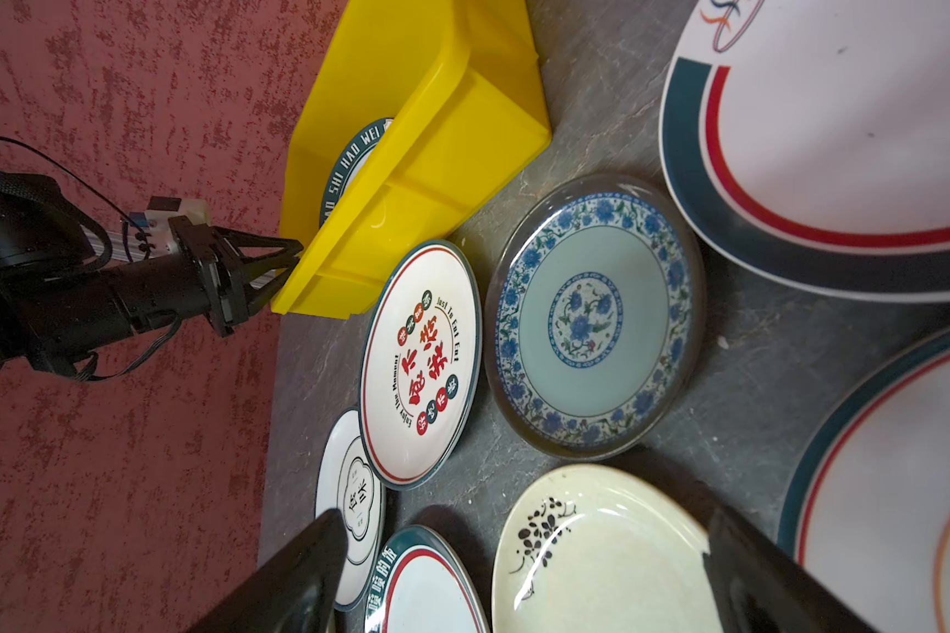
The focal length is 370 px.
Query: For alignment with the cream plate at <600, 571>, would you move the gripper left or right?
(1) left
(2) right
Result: 2
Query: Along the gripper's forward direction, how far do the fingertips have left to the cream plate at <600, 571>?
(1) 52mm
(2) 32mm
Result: 1
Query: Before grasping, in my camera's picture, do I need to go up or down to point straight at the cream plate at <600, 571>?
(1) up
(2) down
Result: 2
